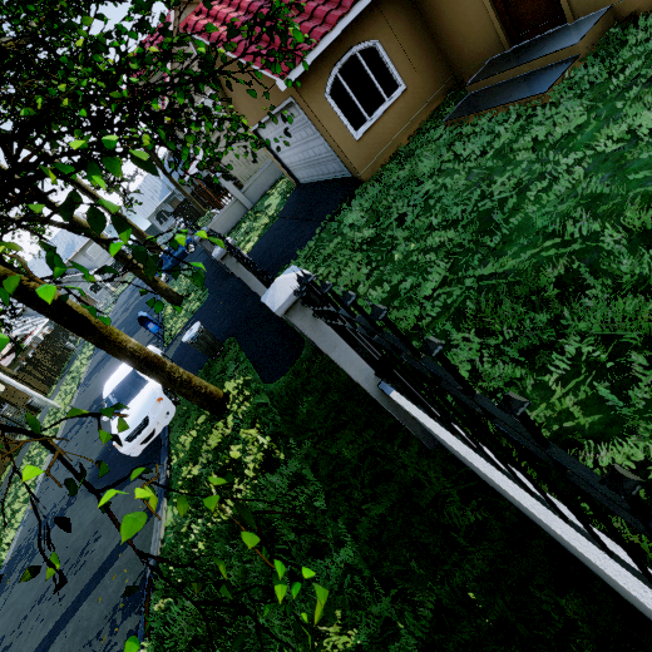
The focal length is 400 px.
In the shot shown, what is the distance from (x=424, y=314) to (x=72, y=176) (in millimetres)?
4591

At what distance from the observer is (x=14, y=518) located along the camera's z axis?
14.1m

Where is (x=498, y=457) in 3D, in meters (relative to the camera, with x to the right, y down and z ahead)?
(0.88, 0.67, 2.01)

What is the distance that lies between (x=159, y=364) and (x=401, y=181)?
6.70 metres

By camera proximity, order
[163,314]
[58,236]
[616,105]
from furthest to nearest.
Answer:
[58,236]
[163,314]
[616,105]

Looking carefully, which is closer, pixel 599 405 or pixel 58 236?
pixel 599 405

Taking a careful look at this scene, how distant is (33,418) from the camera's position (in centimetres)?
192

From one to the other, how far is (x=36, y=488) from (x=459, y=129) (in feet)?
61.2

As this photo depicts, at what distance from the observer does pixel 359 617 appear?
366cm

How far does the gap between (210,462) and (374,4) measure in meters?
11.3

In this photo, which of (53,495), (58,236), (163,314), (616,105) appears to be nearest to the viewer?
(616,105)

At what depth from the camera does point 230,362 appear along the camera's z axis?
9.90m

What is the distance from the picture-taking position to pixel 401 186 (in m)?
9.73

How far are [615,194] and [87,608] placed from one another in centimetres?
1068

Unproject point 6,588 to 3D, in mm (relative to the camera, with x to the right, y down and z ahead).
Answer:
(-8441, 6960, 10544)

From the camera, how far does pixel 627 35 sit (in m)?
6.91

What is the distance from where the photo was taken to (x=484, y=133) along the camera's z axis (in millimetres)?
8224

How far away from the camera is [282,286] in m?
3.32

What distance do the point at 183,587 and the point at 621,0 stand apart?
40.2ft

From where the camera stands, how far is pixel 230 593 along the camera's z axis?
7.32 feet

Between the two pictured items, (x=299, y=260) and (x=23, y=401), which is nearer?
(x=299, y=260)

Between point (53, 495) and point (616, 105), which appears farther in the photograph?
point (53, 495)

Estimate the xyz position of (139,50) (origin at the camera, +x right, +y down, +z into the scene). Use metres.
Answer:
(-1.63, -2.41, 3.59)
